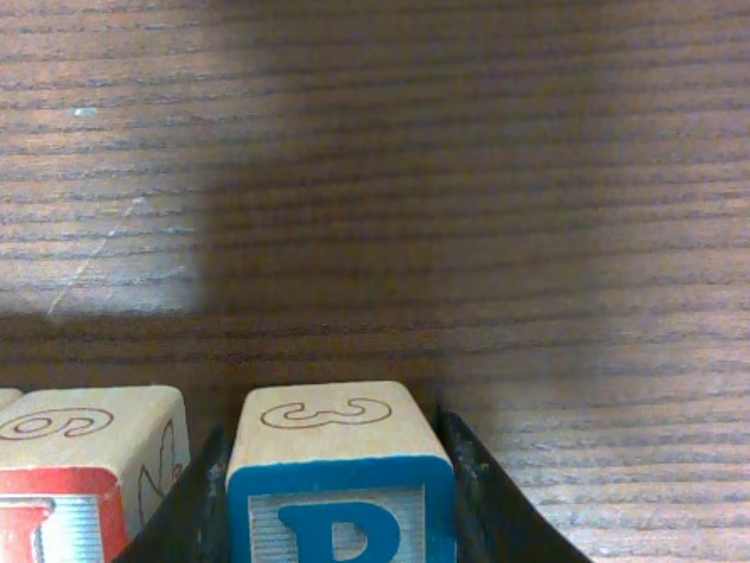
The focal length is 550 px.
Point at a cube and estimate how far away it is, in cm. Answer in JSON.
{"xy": [341, 467], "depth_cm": 7.2}
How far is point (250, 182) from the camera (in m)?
0.095
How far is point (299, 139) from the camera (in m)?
0.093
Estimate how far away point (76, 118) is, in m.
0.094
